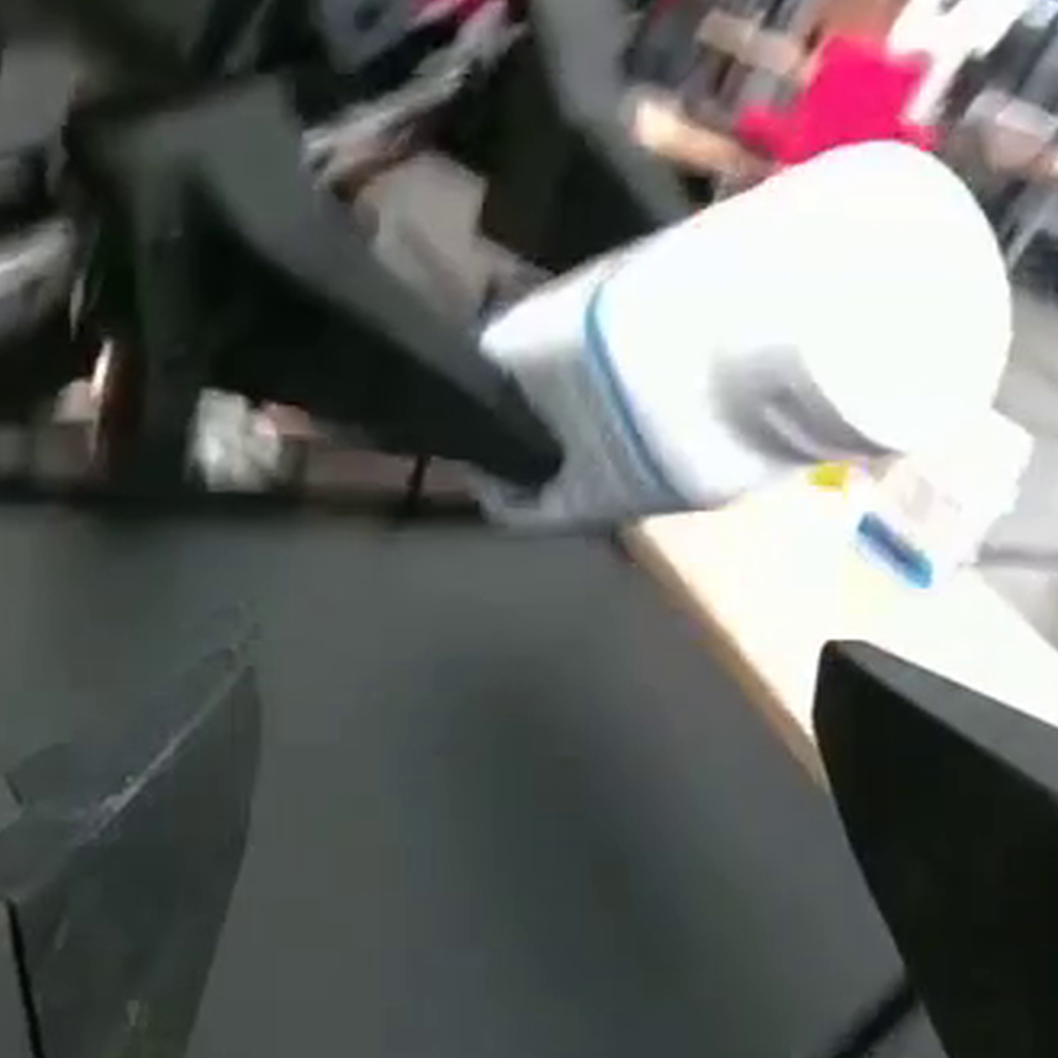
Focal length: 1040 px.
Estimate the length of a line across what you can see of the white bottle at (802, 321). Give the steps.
True span ~ 7.6 cm
Edges: (521, 391), (1004, 271)
Span in pixels = sqrt((1004 - 521)**2 + (391 - 271)**2) = 498 px
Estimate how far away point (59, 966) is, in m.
0.06
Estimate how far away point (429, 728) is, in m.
0.54
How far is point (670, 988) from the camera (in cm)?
45.3
